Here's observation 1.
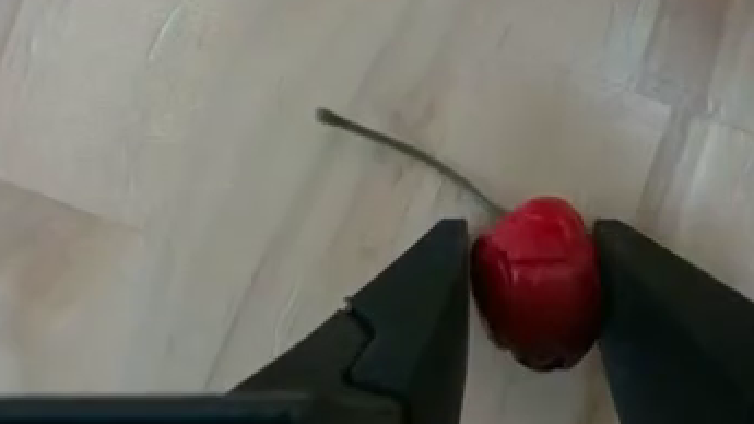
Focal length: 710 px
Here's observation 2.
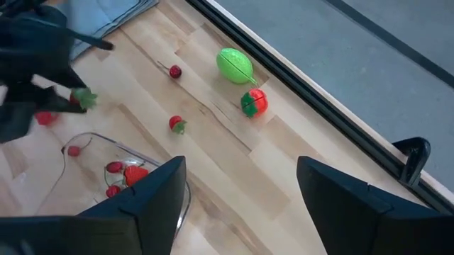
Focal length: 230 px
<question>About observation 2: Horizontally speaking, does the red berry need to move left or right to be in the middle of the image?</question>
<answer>right</answer>
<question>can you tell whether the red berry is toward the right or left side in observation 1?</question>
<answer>right</answer>
